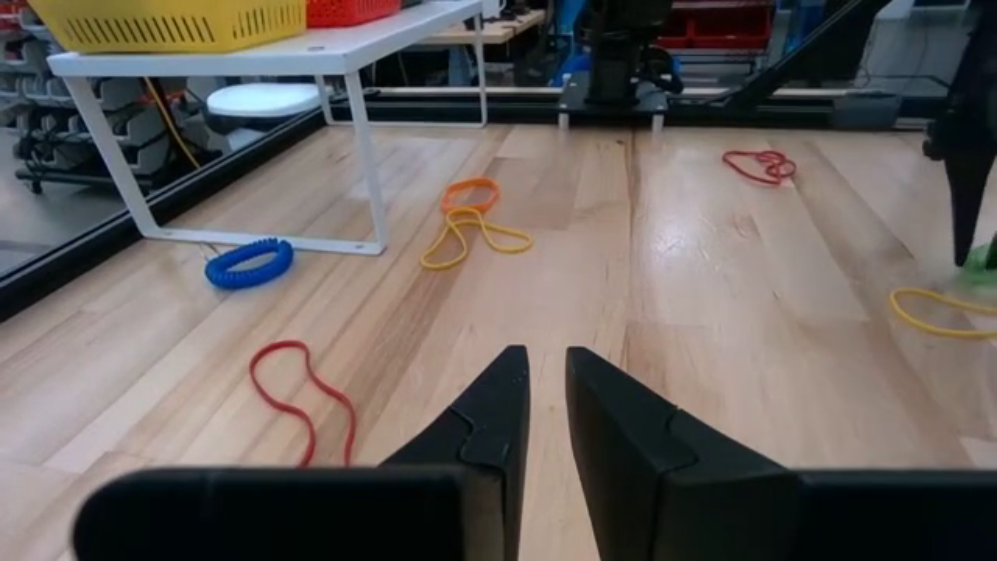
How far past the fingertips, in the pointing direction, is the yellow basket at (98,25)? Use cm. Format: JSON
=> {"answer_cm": 24.2}
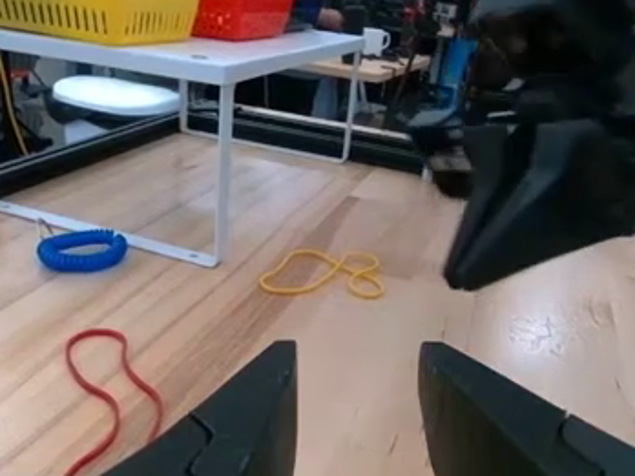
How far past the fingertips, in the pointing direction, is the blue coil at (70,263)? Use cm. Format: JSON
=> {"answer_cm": 26.7}
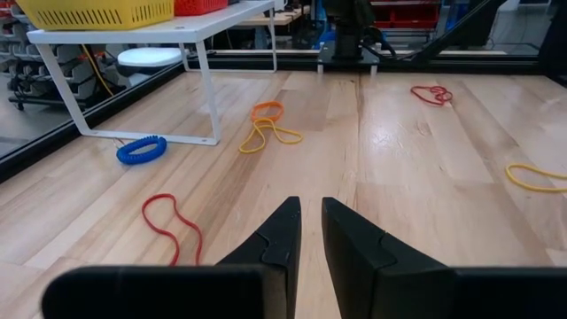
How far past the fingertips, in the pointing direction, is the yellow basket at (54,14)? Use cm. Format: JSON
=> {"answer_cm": 24.3}
